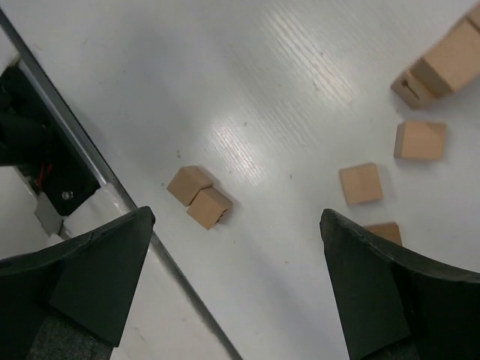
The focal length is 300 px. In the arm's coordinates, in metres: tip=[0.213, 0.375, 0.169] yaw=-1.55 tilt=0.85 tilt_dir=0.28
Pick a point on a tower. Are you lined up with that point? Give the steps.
Tower: pixel (442, 64)
Going straight down, the gripper lands at: (287, 187)
Gap right in the image ≈ 0.110 m
Gap up in the image ≈ 0.085 m
Image right, in the arm's axes = (cos(yaw), sin(yaw)) = (cos(-1.55), sin(-1.55)) = (0.021, -1.000)
Image up, in the arm's axes = (-sin(yaw), cos(yaw)) = (1.000, 0.021)
Move = gap right × image right + gap up × image up = 0.110 × (0.021, -1.000) + 0.085 × (1.000, 0.021) = (0.087, -0.108) m
New position = tip + move = (0.213, 0.375) + (0.087, -0.108) = (0.300, 0.267) m
Length of the move = √(0.087² + (-0.108)²) = 0.139 m
Lined up (within 0.02 m)? 0.139 ≥ 0.02, so no
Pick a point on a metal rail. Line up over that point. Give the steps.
Metal rail: pixel (90, 157)
Going straight down, the gripper lands at: (287, 187)
Gap right in the image ≈ -0.242 m
Gap up in the image ≈ 0.031 m
Image right, in the arm's axes = (cos(yaw), sin(yaw)) = (cos(-1.55), sin(-1.55)) = (0.021, -1.000)
Image up, in the arm's axes = (-sin(yaw), cos(yaw)) = (1.000, 0.021)
Move = gap right × image right + gap up × image up = -0.242 × (0.021, -1.000) + 0.031 × (1.000, 0.021) = (0.026, 0.243) m
New position = tip + move = (0.213, 0.375) + (0.026, 0.243) = (0.239, 0.618) m
Length of the move = √(0.026² + 0.243²) = 0.244 m
Lined up before moving (within 0.02 m)? 0.244 ≥ 0.02, so no
